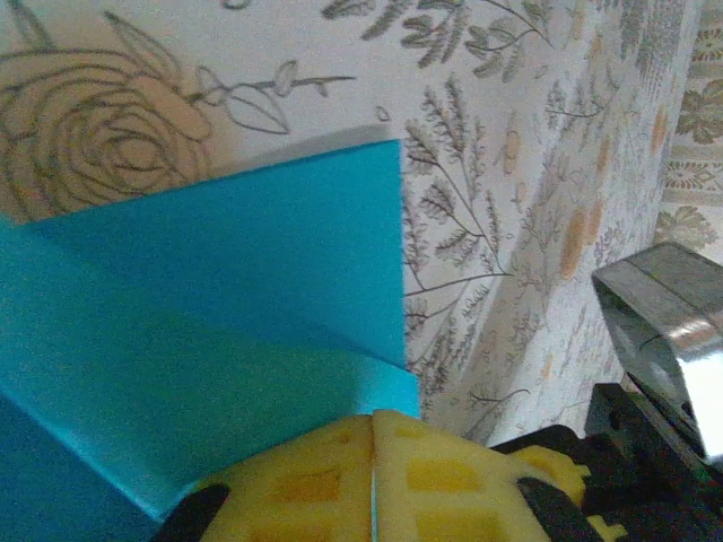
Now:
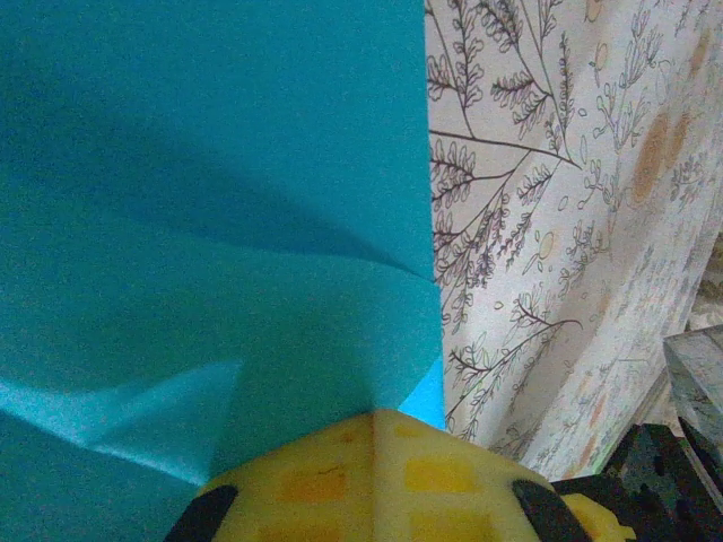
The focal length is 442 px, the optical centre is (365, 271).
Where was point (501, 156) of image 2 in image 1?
[446, 293]
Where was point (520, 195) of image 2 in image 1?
[464, 314]
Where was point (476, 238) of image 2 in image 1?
[431, 359]
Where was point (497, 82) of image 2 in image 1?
[439, 245]
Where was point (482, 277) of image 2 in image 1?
[439, 385]
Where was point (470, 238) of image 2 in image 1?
[427, 361]
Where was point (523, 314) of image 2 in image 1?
[476, 400]
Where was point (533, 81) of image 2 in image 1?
[467, 232]
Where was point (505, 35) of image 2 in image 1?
[443, 212]
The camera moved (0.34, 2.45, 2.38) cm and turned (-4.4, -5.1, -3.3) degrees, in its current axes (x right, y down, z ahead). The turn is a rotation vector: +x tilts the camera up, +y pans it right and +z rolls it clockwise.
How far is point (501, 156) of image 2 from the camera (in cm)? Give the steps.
In image 1: (446, 293)
Lens distortion: small
With the camera's turn undone = (446, 293) rotated by (4.4, 5.1, 3.3) degrees = (487, 265)
Shift in y = 265 − 156 = 109 px
Pixels from centre = 265 − 271 = -6 px
Depth = (focal length × move down − pixels from centre × move ahead) / shift = (442 × 2.45 − (-6) × 2.38) / 109 = (1082.9 − (-14.28)) / 109 = 1097.18 / 109 = 10.1 cm
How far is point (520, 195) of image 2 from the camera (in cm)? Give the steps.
In image 1: (464, 314)
Lens distortion: small
With the camera's turn undone = (464, 314) rotated by (4.4, 5.1, 3.3) degrees = (504, 287)
Shift in y = 287 − 195 = 92 px
Pixels from centre = 287 − 271 = 16 px
Depth = (focal length × move down − pixels from centre × move ahead) / shift = (442 × 2.45 − 16 × 2.38) / 92 = (1082.9 − 38.08) / 92 = 1044.82 / 92 = 11.4 cm
